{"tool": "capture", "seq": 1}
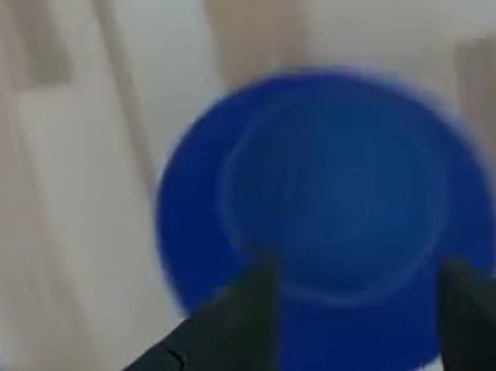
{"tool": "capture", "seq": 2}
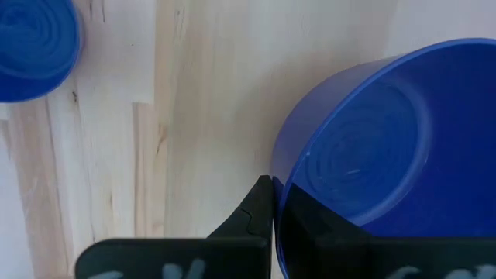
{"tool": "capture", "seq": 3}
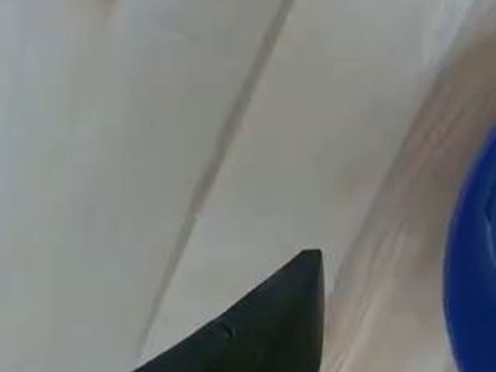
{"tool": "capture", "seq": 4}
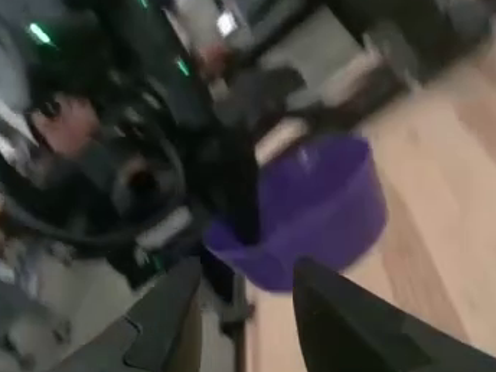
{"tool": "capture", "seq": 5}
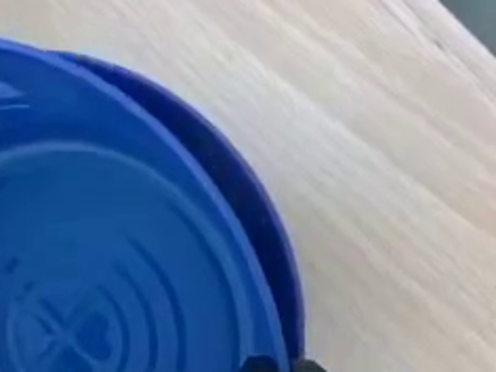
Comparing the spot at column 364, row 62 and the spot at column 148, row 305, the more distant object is the spot at column 364, row 62.
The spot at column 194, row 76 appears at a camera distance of 0.19 m.
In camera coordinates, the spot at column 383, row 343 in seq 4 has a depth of 0.07 m.
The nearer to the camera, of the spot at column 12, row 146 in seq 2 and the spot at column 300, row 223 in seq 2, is the spot at column 300, row 223 in seq 2.
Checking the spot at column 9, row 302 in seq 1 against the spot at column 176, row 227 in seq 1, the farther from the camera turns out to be the spot at column 9, row 302 in seq 1.
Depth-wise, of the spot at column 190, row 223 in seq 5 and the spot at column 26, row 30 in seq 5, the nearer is the spot at column 190, row 223 in seq 5.
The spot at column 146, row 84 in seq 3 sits 0.16 m from the camera.
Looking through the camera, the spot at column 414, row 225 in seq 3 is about 0.15 m away.
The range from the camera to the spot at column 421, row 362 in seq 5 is 0.18 m.
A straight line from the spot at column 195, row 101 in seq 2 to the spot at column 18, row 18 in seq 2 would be 0.16 m long.
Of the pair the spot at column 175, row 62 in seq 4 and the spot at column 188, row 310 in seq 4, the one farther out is the spot at column 175, row 62 in seq 4.
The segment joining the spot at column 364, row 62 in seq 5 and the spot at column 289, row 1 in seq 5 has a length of 0.03 m.
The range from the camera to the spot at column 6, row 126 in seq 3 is 0.17 m.
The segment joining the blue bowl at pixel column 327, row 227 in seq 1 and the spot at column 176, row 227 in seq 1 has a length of 0.06 m.
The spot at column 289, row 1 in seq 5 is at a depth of 0.19 m.
